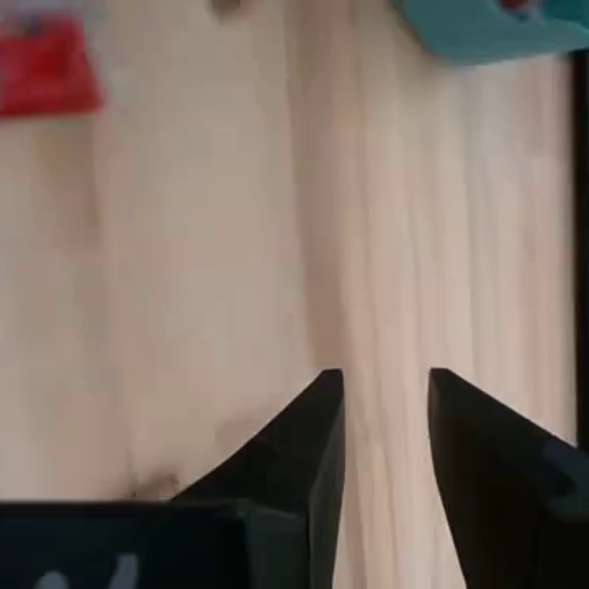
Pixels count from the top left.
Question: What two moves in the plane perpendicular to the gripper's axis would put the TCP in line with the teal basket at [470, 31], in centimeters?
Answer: right by 6.7 centimeters, up by 9.5 centimeters

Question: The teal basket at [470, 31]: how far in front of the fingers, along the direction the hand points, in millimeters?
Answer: 256 millimeters

